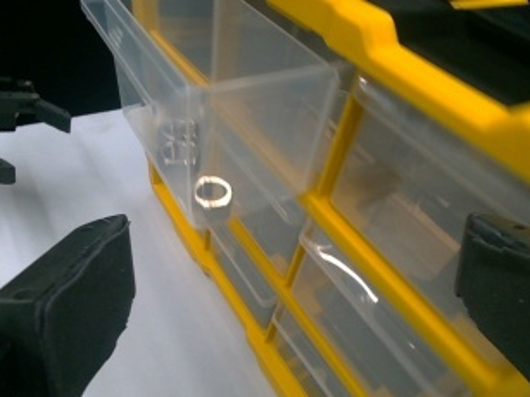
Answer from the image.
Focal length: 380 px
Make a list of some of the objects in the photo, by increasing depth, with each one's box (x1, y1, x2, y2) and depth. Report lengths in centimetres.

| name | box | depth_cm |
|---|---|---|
| clear plastic drawer | [240, 200, 307, 276] | 27.3 |
| clear plastic drawer | [211, 224, 278, 328] | 32.2 |

